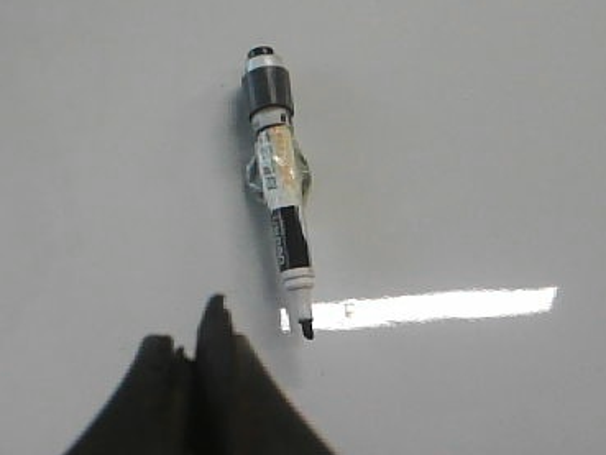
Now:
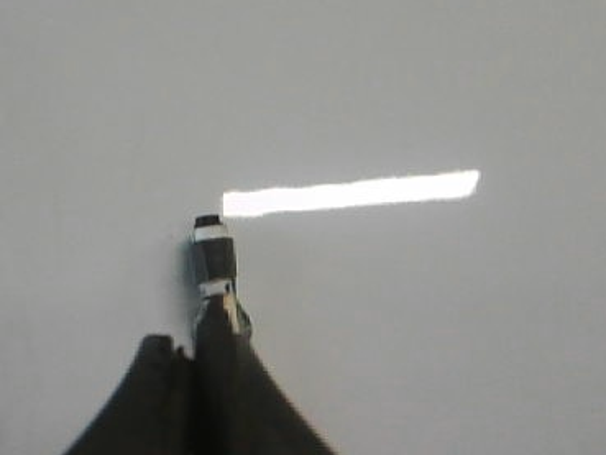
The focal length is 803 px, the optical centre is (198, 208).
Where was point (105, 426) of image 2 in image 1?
on the gripper
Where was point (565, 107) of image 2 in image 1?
out of view
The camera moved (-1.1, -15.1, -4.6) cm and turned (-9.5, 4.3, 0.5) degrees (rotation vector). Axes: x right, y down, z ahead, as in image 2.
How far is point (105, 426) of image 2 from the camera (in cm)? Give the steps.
In image 1: it moves with the camera, so can't triangulate
Depth by eye ≈ 9.4 cm
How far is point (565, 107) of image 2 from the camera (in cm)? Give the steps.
In image 1: out of view, so can't triangulate
Depth by eye ≈ 43.4 cm
